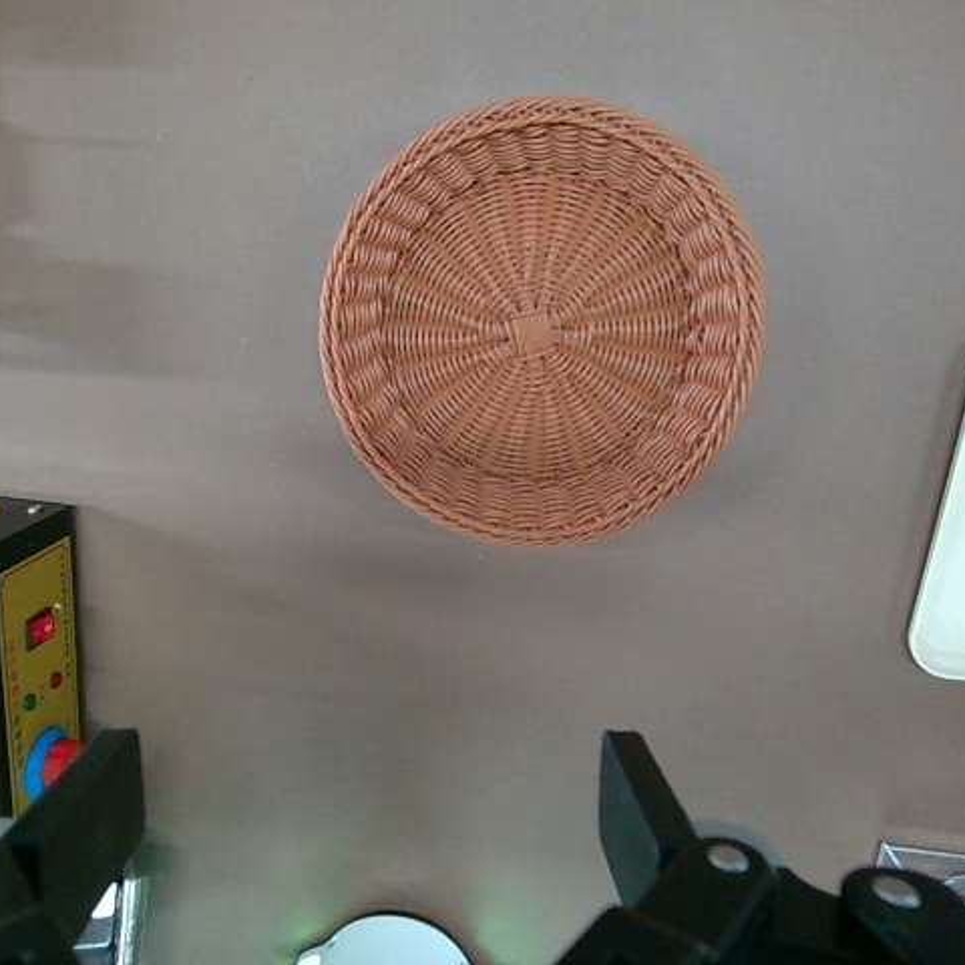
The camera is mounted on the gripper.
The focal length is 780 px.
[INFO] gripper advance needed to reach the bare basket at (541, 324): 0.412 metres.
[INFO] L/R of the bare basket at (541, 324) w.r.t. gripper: Right.
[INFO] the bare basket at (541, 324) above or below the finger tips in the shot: Above.
